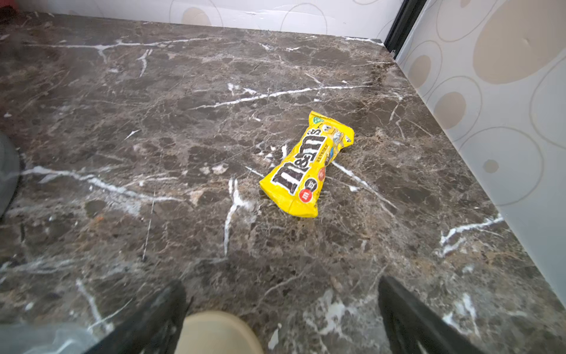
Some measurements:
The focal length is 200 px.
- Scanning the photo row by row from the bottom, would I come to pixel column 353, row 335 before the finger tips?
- Yes.
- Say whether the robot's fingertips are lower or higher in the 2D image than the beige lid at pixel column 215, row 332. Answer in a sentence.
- In the 2D image, the robot's fingertips appear higher than the beige lid at pixel column 215, row 332.
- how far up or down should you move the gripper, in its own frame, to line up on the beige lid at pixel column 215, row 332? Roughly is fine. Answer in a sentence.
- Move 49 millimeters down.
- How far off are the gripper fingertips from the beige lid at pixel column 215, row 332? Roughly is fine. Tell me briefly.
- 65 millimeters in a straight line.
